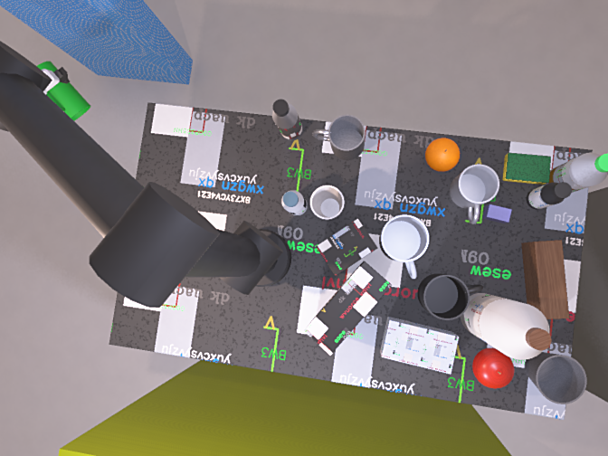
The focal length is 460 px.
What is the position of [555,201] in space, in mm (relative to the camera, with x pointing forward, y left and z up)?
(855, -470, 50)

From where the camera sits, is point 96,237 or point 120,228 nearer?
point 120,228

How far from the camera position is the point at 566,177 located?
33.79 inches

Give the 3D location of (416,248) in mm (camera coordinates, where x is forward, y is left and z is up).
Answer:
(972, -239, -43)

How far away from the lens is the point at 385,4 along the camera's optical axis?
1.852 meters

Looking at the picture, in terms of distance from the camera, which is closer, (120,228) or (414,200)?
(120,228)

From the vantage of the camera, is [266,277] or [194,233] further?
[266,277]

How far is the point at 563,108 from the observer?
1.743 metres

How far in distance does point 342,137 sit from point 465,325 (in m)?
0.470

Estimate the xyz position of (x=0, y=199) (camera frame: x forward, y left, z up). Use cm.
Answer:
(198.8, 128.6, 12.1)

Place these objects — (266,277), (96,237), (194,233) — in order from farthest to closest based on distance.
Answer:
1. (96,237)
2. (266,277)
3. (194,233)

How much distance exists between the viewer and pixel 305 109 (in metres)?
1.860

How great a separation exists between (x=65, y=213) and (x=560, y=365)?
6.096ft

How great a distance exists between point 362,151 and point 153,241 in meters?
0.632

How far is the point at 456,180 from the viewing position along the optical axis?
91.7 centimetres

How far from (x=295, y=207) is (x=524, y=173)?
47.4 cm

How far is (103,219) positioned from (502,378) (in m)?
0.760

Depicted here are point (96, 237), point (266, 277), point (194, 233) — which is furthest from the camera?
point (96, 237)

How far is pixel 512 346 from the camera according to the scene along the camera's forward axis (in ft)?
2.280

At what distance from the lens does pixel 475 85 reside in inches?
70.37

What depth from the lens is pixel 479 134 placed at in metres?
1.773

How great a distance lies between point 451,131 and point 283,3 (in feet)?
2.833

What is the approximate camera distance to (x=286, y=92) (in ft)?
6.150
